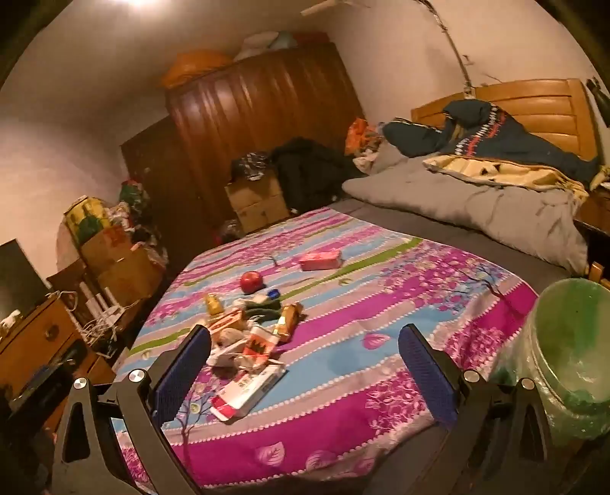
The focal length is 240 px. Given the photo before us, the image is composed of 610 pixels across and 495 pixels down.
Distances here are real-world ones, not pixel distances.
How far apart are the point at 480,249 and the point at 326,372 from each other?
49.8 cm

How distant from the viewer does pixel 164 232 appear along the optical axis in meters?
2.51

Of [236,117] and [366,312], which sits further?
[236,117]

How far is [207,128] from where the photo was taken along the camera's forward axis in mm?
1937

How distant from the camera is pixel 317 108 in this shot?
2090 millimetres

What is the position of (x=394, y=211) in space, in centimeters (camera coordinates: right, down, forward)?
(40.9, -22.0, 100.6)

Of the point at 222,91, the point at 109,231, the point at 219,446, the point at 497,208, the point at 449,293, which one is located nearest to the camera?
the point at 219,446

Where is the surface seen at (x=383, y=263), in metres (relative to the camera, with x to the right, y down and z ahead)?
(0.215, 0.011, 0.615)

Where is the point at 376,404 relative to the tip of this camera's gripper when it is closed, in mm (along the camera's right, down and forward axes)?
(91, 150, 120)

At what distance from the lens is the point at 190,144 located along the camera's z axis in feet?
6.39

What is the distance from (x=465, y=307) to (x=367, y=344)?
192 mm

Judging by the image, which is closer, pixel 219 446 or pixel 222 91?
pixel 219 446

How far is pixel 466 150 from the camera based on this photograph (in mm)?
737

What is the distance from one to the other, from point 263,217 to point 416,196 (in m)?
1.33

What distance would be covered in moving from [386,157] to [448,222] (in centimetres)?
97.6

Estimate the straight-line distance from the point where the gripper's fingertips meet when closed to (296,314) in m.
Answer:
0.37

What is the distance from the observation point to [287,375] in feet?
1.13

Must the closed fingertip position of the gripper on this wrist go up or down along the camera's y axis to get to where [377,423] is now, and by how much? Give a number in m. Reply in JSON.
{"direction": "down", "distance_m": 0.165}

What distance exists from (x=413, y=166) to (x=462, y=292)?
946 millimetres

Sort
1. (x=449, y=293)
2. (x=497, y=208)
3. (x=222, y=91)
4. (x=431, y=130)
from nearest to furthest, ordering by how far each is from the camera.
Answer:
1. (x=449, y=293)
2. (x=497, y=208)
3. (x=431, y=130)
4. (x=222, y=91)

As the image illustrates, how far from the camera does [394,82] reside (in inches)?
59.04

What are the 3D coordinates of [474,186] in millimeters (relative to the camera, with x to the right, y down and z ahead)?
(641, -277, 684)

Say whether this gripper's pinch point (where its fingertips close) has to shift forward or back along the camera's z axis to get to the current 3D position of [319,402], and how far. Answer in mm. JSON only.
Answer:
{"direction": "forward", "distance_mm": 147}

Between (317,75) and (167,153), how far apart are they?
6.495 feet

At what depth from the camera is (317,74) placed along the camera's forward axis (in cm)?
195.8

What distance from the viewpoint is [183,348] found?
86 millimetres

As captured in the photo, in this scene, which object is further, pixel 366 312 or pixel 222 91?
pixel 222 91
